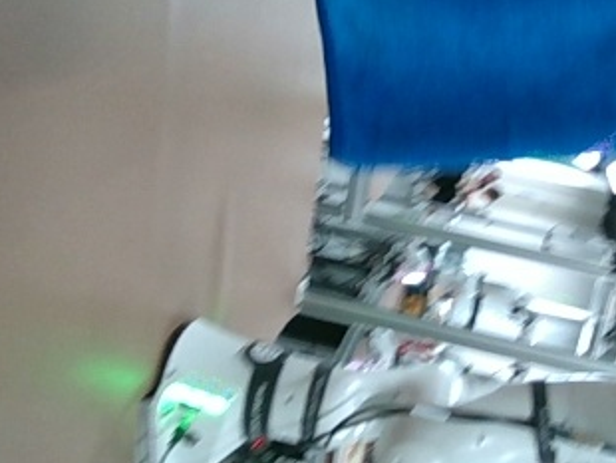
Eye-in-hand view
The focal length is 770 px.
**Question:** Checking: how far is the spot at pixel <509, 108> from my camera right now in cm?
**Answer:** 26.8 cm.

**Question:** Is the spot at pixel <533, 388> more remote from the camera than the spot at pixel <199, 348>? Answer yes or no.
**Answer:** No.

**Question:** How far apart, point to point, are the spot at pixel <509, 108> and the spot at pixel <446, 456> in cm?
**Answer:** 69.8 cm.

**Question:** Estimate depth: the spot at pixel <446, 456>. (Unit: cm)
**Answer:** 88.8 cm.

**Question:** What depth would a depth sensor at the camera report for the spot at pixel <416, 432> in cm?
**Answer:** 91.9 cm.

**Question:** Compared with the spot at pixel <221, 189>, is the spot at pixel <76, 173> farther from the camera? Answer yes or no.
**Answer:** No.

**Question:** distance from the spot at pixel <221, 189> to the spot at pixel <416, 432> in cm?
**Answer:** 42.2 cm.

